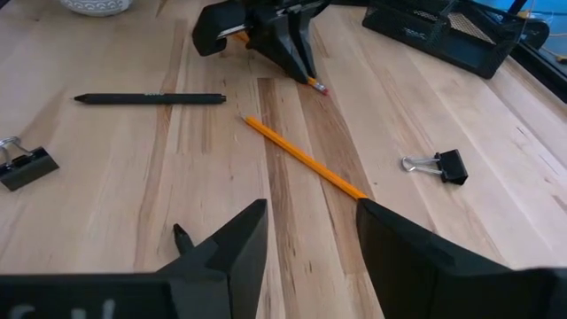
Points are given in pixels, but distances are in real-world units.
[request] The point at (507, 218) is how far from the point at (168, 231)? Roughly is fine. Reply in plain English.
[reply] Best guess: 27 centimeters.
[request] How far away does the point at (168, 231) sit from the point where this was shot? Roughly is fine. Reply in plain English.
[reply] 20 centimeters, roughly.
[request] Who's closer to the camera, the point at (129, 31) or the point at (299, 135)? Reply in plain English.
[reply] The point at (299, 135) is nearer.
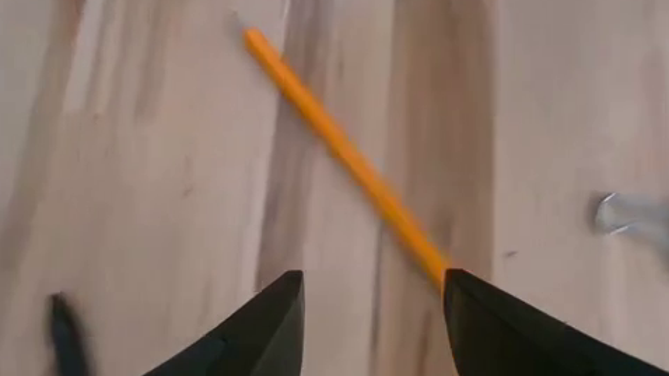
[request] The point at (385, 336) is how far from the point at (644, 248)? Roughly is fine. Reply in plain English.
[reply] Best guess: 10 centimeters.
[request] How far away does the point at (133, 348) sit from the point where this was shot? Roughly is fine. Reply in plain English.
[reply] 16 centimeters, roughly.
